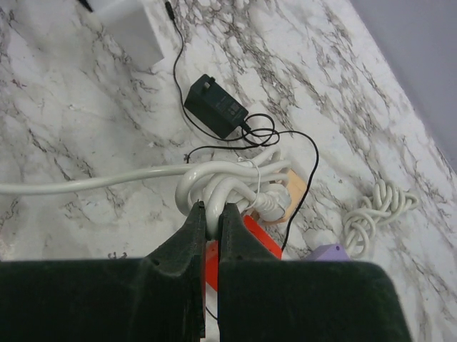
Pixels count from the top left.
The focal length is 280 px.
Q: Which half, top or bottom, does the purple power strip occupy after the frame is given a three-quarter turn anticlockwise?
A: bottom
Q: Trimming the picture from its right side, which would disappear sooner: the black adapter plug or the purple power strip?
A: the purple power strip
